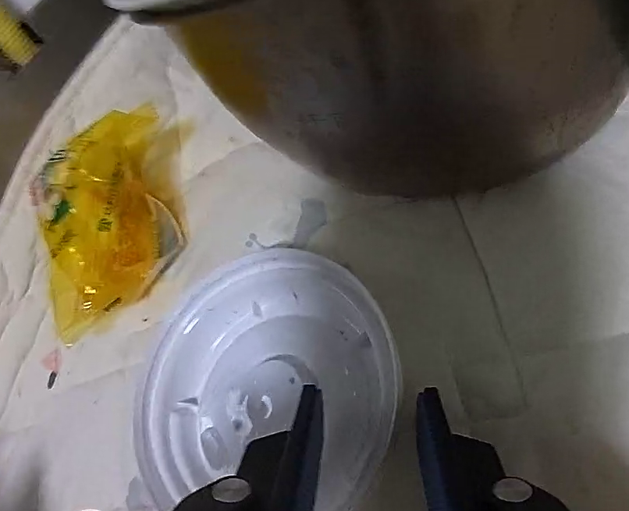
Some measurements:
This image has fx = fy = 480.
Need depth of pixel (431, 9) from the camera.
0.085 m.
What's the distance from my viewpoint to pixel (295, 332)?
0.149 m.
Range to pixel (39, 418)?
0.221 m.
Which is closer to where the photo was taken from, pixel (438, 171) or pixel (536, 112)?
Pixel (536, 112).
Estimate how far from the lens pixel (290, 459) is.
0.092 m.
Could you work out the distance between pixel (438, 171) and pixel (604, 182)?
0.052 m.
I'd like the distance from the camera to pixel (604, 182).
0.125 m.
